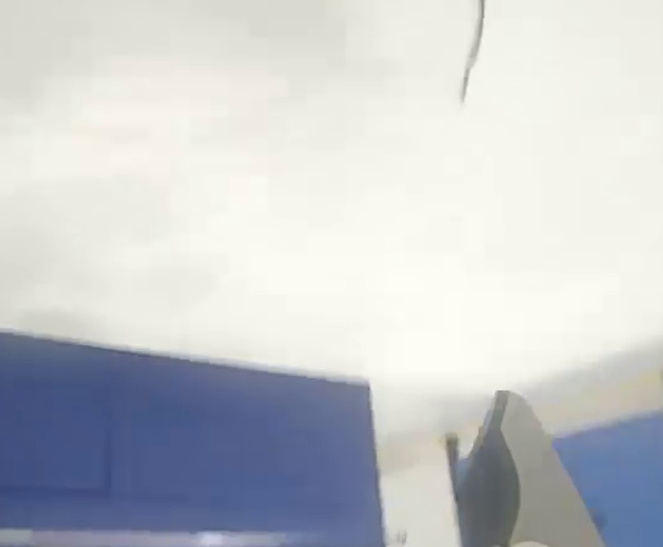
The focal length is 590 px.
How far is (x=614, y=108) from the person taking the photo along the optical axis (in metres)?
0.278

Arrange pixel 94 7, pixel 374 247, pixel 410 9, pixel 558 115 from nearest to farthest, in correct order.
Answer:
pixel 94 7, pixel 410 9, pixel 558 115, pixel 374 247

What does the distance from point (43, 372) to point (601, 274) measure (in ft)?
1.369

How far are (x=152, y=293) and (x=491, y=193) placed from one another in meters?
0.207

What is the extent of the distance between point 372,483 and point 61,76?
0.512m

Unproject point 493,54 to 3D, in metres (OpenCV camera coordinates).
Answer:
(0.058, -0.079, 0.243)

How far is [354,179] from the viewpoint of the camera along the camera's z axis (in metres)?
0.300

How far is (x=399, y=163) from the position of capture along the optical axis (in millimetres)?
293

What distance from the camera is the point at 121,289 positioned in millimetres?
365

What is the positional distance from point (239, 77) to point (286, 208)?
0.092m

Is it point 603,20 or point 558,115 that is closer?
point 603,20

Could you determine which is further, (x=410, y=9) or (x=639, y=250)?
(x=639, y=250)

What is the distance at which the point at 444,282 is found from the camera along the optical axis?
15.95 inches

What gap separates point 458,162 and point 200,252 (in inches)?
5.63

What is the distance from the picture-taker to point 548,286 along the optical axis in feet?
1.392

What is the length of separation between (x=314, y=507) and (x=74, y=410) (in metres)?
0.256

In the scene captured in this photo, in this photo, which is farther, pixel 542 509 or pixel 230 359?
pixel 230 359

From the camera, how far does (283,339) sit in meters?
0.463

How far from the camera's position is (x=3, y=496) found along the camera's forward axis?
1.316ft

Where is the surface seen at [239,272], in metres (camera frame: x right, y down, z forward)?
(-0.056, -0.001, 0.365)

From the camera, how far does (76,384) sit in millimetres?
466

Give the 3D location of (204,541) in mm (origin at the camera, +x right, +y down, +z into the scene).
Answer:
(-116, 255, 521)

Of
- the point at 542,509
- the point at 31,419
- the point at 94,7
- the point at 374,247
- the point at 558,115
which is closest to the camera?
the point at 542,509
